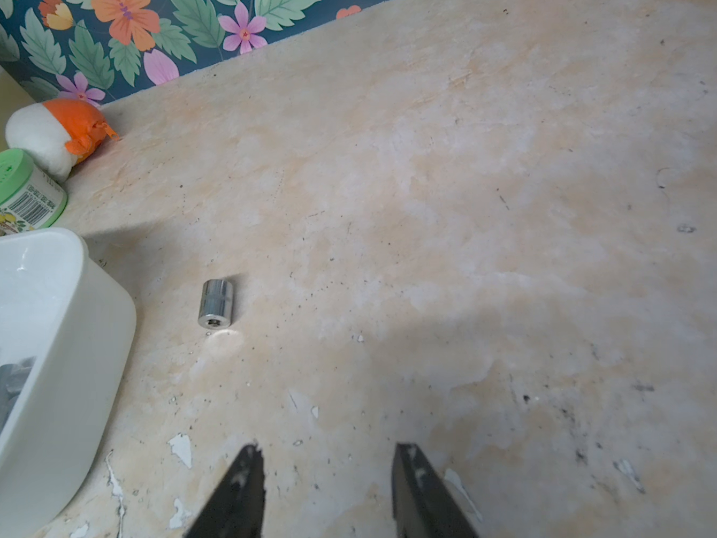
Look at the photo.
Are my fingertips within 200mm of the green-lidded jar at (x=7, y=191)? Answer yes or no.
No.
